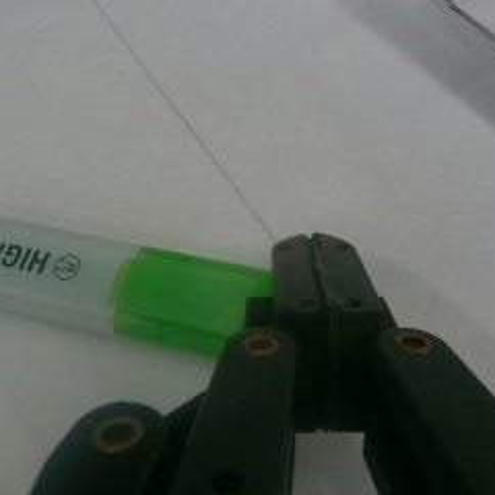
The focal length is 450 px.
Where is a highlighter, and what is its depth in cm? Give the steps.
Pixel: (75, 279)
Edge pixels: (59, 323), (77, 234)
Apparent span = sqrt((77 - 59)^2 + (323 - 234)^2) = 91 px
True span: about 2.4 cm
Distance = focal length * true span / apparent span = 450 * 2.4 / 91 = 11.9 cm
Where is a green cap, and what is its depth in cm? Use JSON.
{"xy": [180, 293], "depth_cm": 10.7}
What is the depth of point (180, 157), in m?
0.14
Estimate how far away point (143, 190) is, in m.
0.14
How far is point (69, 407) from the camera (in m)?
0.12
